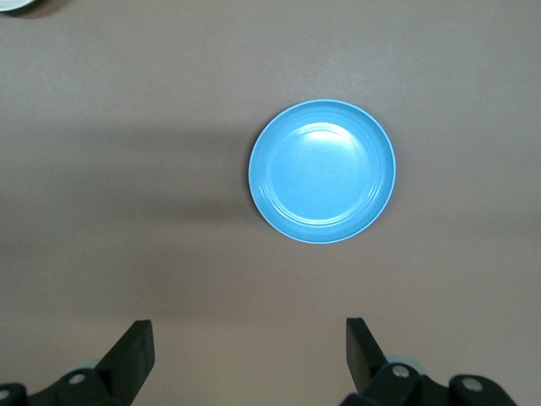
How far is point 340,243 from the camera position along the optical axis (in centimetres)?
48.9

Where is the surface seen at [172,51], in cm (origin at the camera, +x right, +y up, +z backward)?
(-13.0, 19.8, -42.1)

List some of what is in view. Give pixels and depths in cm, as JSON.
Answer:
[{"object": "light blue plate", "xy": [323, 172], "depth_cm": 45.7}]

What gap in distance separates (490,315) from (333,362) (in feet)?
0.861

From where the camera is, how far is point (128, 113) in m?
0.443

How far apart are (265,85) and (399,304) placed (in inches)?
15.26

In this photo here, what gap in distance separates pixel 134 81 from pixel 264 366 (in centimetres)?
48.2

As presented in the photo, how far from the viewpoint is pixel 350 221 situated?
1.528 feet

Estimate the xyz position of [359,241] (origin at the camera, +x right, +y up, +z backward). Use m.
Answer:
(0.130, -0.055, -0.488)

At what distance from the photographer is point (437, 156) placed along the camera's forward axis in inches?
17.83

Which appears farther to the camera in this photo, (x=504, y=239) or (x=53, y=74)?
(x=504, y=239)

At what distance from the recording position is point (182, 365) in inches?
21.66

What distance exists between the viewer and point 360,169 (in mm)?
454

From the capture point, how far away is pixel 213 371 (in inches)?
21.74

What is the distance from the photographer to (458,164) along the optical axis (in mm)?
455

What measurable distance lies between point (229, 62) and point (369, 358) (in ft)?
1.319

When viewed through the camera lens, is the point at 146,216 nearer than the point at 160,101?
No
